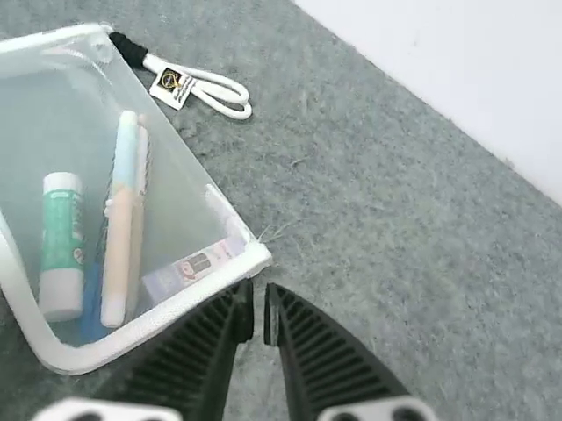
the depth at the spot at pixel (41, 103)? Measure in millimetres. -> 312 mm
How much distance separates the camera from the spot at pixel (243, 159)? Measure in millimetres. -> 346 mm
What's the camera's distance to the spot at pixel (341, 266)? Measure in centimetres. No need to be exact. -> 31 cm
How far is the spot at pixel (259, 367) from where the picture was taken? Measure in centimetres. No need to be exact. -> 25 cm
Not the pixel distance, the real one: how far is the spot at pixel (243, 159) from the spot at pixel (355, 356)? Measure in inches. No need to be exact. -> 11 in
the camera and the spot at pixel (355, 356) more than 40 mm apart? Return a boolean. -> True
